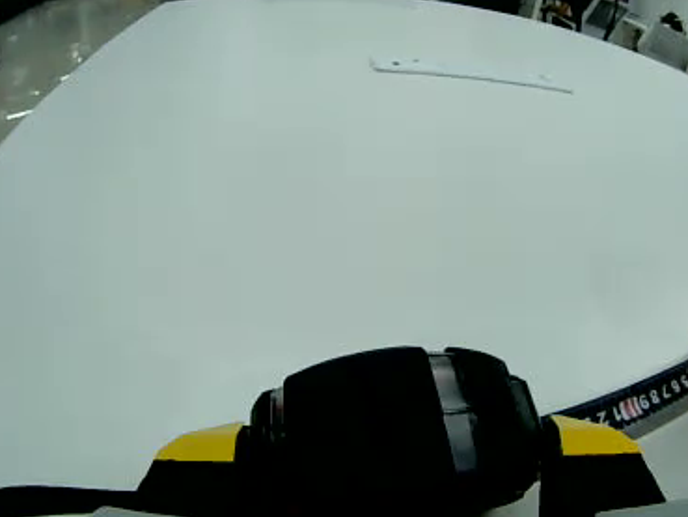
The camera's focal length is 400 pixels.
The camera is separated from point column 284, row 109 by 34.8 centimetres.
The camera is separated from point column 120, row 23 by 293.2 centimetres.
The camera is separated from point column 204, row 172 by 28.0 centimetres.
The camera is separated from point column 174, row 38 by 53.5 centimetres.
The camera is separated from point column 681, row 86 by 61.2 centimetres.
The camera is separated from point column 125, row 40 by 55.5 centimetres.
